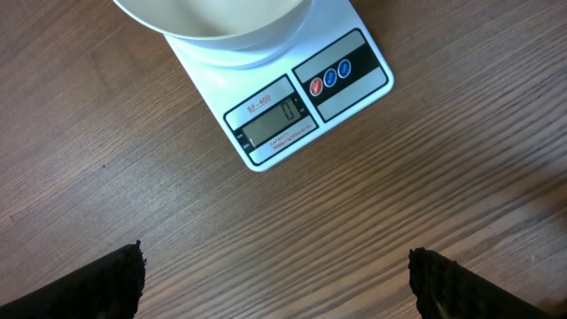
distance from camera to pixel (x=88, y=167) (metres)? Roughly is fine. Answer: about 0.29 metres
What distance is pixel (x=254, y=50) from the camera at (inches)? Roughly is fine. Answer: about 9 inches
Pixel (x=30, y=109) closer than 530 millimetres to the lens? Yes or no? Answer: yes
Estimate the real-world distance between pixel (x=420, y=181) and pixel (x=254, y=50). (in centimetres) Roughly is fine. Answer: about 19 centimetres
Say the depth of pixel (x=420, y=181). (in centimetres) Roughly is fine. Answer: about 27 centimetres
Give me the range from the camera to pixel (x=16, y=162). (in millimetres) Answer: about 295 millimetres
